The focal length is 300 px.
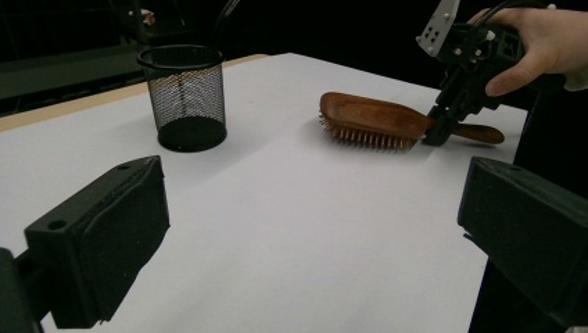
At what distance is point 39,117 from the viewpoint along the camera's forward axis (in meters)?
0.416

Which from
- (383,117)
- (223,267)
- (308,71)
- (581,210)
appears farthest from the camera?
(308,71)

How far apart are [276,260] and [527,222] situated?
0.185 meters

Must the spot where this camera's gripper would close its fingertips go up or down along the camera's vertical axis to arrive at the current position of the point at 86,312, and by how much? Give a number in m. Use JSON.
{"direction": "down", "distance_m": 0.029}

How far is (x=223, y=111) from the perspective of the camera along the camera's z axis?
1.181 ft

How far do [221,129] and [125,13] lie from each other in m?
1.789

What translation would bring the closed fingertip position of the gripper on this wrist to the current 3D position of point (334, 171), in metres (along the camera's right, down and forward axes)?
(0.036, 0.003, 0.224)

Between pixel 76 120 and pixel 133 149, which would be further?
pixel 76 120

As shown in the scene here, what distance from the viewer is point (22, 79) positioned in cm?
134.9

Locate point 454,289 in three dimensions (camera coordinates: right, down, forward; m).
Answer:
(0.119, 0.091, 0.221)

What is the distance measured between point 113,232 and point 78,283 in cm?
1.2

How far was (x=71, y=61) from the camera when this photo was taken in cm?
147.8

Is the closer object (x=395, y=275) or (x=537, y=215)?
(x=537, y=215)

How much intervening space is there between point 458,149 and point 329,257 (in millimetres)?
265

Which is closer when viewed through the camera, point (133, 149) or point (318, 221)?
point (318, 221)

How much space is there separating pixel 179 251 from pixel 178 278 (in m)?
0.024

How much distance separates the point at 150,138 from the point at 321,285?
0.275 metres

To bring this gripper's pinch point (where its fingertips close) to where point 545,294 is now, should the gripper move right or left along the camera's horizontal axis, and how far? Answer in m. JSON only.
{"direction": "right", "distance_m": 0.048}

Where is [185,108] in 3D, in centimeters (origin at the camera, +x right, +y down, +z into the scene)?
(-11.5, -6.1, 31.7)

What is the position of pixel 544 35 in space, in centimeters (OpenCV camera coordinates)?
(25.4, -13.3, 30.3)

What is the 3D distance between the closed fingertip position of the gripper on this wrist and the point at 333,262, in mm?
144

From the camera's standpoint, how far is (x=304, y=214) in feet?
0.906

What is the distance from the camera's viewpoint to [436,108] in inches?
15.28

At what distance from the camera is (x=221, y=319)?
0.192m

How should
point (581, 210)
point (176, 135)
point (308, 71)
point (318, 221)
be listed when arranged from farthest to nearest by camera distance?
point (308, 71) → point (176, 135) → point (318, 221) → point (581, 210)

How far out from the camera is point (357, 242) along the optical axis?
25.3 centimetres

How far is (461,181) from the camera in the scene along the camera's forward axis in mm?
337
